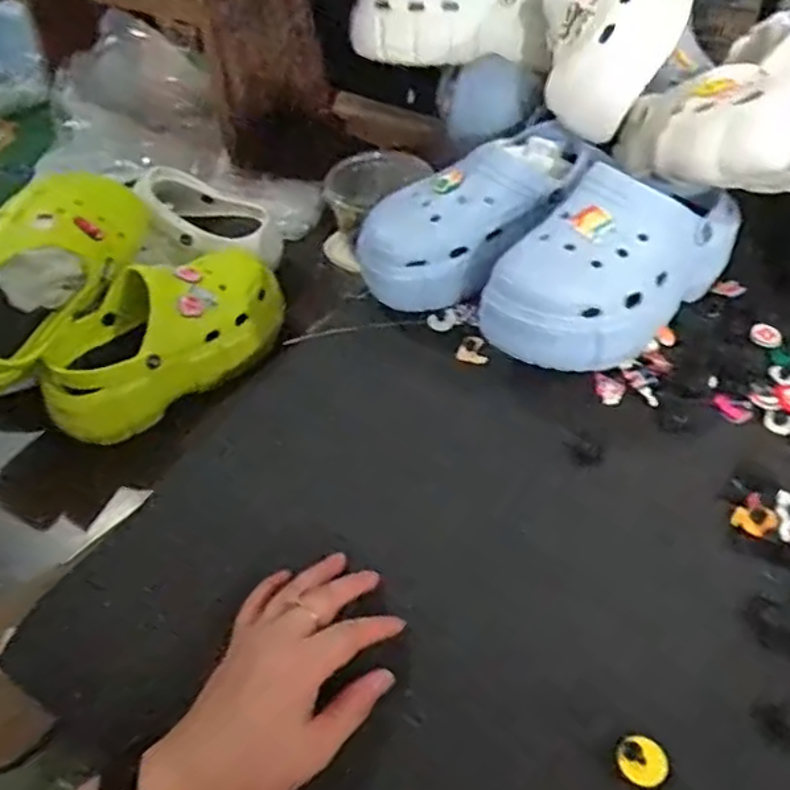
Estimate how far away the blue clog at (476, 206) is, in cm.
65.1
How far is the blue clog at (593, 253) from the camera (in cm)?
60.4
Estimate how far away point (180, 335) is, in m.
0.69
